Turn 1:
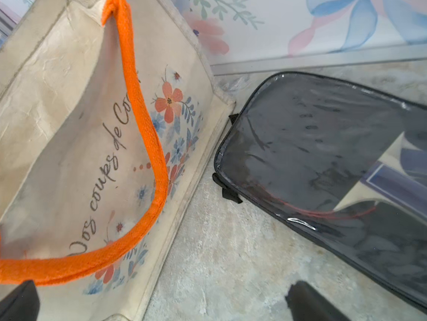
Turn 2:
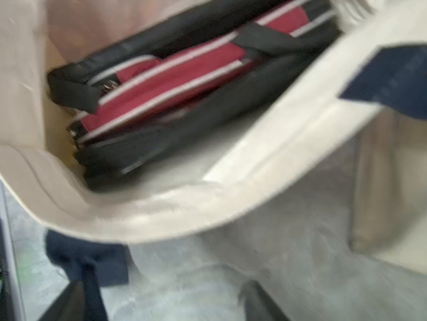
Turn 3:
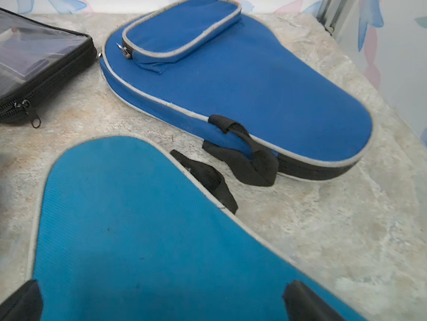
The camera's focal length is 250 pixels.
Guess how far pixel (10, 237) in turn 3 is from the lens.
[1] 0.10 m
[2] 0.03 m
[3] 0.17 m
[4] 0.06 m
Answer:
3
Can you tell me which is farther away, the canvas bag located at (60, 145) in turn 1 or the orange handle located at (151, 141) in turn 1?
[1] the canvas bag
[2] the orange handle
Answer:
2
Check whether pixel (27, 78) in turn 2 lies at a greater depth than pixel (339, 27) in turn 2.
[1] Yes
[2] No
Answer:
2
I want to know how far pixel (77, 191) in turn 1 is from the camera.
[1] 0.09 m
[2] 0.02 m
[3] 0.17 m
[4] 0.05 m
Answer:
3
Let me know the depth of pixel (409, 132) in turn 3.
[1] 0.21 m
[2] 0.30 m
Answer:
2
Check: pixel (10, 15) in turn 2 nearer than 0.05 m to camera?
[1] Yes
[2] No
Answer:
2
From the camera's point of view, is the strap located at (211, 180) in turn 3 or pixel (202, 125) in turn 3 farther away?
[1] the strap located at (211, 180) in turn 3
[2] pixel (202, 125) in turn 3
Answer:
2
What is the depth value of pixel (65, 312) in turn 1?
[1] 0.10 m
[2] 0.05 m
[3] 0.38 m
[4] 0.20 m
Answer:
4
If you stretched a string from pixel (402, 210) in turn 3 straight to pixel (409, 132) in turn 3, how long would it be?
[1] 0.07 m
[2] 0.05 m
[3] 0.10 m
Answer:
3
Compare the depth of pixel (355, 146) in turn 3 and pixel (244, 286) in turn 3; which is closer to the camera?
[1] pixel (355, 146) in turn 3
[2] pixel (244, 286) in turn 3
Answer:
2
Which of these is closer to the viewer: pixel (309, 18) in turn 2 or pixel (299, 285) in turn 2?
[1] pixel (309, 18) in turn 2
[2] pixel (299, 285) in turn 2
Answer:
1
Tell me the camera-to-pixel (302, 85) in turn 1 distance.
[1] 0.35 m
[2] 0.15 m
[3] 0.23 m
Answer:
1
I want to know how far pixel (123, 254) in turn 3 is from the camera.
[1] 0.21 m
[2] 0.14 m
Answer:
2
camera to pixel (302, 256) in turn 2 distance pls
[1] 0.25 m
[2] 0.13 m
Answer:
1
